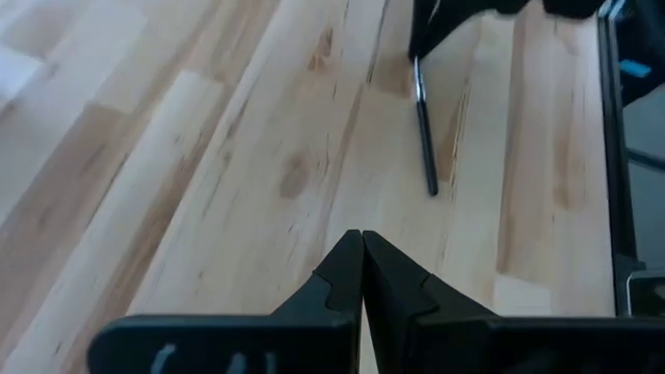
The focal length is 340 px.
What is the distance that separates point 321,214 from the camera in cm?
23.2

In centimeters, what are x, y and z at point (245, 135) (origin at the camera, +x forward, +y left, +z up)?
(24.4, 6.5, 3.9)

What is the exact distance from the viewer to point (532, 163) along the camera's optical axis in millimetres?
279

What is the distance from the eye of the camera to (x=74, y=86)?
0.770ft

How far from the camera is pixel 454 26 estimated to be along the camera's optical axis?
25.9cm

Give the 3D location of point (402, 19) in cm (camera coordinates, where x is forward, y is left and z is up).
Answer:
(31.5, -6.3, 16.1)

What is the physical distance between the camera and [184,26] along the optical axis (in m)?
0.269

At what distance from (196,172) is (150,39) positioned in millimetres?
121

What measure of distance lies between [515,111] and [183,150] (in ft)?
0.908

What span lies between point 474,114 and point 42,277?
32.4 centimetres

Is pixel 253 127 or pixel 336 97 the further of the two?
pixel 336 97

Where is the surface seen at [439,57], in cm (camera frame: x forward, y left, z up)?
(30.5, -9.4, 12.0)

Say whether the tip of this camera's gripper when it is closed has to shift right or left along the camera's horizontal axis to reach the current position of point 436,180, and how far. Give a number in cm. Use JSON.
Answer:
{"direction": "right", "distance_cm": 6.8}

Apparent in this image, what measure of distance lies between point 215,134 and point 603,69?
1.245 ft

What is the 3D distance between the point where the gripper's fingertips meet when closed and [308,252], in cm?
11.7

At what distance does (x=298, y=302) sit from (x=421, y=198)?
20.2 centimetres

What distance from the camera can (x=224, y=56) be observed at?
0.265 m

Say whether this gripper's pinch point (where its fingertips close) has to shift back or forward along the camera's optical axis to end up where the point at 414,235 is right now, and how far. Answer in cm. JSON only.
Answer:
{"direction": "forward", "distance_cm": 12.9}

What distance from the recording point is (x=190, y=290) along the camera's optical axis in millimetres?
201

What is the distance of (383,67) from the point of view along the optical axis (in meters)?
0.290

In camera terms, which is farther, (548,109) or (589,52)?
(589,52)

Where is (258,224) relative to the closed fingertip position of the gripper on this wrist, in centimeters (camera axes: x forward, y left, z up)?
(11.3, 6.1, -0.4)

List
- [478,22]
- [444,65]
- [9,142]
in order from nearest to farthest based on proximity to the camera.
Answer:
[9,142], [444,65], [478,22]

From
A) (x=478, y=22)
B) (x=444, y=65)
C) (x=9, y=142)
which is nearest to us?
(x=9, y=142)

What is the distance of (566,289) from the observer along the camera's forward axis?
0.244 m

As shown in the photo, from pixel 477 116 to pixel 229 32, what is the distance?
220 mm

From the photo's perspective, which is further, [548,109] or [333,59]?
[548,109]
